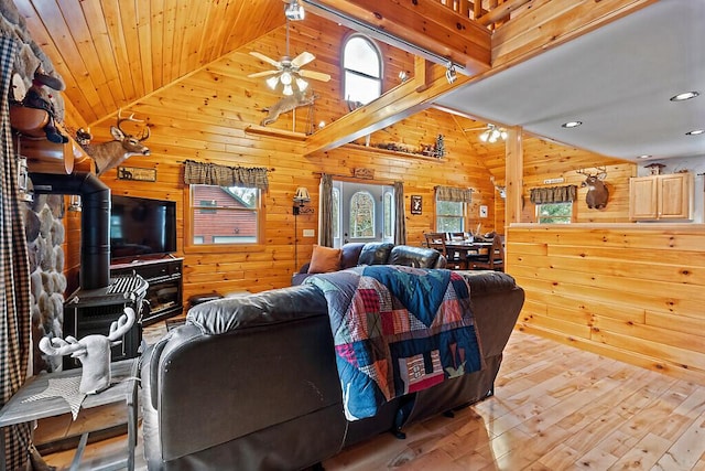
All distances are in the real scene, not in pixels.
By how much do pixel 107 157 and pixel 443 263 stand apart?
4.01 metres

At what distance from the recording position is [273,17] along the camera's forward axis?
17.0 feet

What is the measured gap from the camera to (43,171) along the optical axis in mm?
1835

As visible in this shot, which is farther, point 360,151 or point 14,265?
point 360,151

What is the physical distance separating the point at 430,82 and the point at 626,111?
7.42 ft

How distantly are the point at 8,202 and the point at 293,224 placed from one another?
4.52m

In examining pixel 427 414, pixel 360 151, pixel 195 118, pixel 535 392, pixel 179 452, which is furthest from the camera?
pixel 360 151

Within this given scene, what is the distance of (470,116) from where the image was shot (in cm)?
369

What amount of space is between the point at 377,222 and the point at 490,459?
5452 mm

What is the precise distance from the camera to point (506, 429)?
195 centimetres

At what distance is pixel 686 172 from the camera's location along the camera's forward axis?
598 centimetres

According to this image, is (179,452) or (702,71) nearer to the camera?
(179,452)

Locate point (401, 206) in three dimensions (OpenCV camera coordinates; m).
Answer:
(1.02, -0.59, 7.02)

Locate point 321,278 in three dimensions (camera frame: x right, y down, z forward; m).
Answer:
(-0.15, 0.20, 1.57)

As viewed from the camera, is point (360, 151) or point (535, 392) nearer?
point (535, 392)

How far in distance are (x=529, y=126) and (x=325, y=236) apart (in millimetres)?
3553

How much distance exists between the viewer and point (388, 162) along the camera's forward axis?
7.03 metres

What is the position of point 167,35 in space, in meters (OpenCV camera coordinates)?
(-1.81, -1.96, 3.33)

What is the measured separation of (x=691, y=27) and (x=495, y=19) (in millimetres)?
1181

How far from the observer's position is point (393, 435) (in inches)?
75.2

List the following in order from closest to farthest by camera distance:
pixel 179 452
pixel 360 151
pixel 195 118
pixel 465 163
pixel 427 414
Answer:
pixel 179 452
pixel 427 414
pixel 195 118
pixel 360 151
pixel 465 163

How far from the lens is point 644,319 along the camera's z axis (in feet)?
9.32

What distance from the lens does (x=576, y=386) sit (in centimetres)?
247
